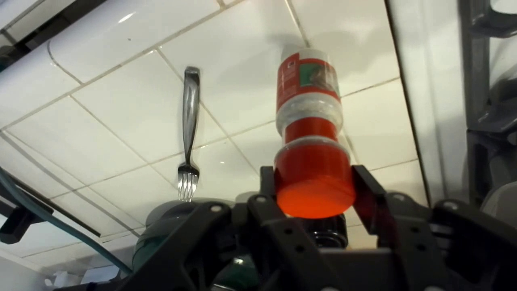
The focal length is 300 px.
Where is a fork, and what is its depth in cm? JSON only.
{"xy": [190, 113], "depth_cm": 28.4}
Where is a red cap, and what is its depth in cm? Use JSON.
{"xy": [317, 173], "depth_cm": 14.5}
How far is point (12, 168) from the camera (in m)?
0.378
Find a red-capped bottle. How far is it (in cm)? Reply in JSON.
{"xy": [309, 105], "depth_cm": 17.8}
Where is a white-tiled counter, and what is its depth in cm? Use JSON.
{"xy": [133, 101], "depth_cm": 28.7}
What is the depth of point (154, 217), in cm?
43.8
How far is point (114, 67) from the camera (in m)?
0.260
